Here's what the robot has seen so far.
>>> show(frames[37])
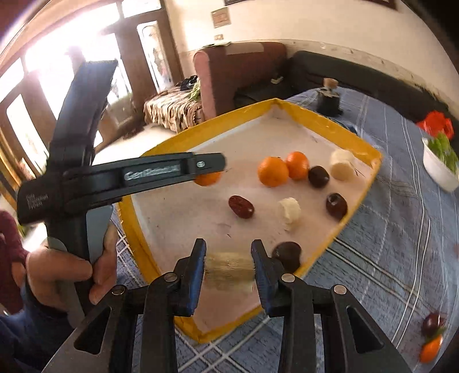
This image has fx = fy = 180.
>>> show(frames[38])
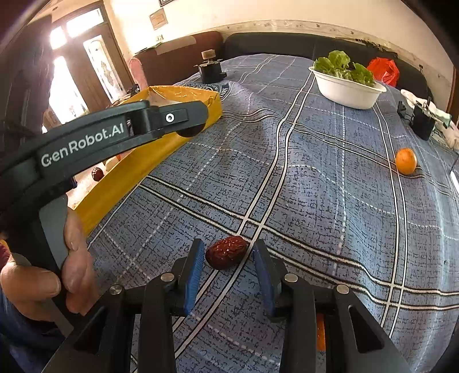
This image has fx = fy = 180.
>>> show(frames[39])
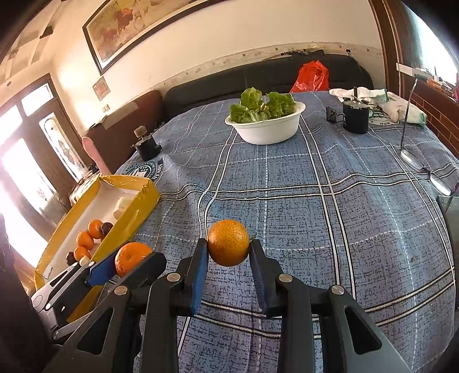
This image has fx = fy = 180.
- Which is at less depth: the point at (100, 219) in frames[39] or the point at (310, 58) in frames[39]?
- The point at (100, 219) in frames[39]
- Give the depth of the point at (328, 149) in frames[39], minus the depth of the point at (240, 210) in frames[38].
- 8.9 centimetres
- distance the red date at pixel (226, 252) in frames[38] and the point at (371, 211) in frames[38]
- 14.1 centimetres
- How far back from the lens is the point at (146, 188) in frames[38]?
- 19.4 centimetres
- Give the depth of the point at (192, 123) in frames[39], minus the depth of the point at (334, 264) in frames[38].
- 41.5 centimetres
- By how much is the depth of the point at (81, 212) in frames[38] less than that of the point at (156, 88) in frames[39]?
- 142.6 centimetres
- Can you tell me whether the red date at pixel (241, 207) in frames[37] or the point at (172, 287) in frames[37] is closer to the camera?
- The point at (172, 287) in frames[37]
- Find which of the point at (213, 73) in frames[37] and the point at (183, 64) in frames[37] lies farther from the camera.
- The point at (183, 64) in frames[37]
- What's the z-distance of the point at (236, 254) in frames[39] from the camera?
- 11.3 centimetres
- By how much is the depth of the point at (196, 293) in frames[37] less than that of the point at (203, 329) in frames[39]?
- 5.1 centimetres
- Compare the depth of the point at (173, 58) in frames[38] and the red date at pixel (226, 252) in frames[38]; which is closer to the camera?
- The red date at pixel (226, 252) in frames[38]
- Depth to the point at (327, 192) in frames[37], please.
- 19.5 centimetres
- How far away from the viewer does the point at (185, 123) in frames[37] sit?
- 159.9 centimetres
